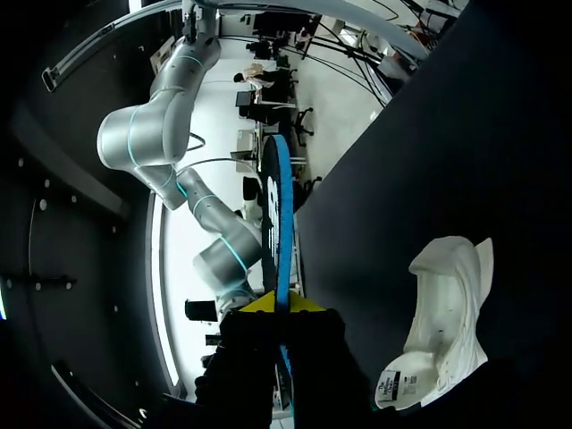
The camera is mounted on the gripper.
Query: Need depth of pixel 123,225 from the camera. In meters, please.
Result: 2.398
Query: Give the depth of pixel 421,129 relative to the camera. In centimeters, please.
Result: 22.0
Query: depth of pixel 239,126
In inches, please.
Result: 142.9
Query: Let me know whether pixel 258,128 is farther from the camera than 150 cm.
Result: Yes
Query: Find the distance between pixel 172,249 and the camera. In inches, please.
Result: 112.8
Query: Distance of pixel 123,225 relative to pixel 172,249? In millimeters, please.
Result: 1048
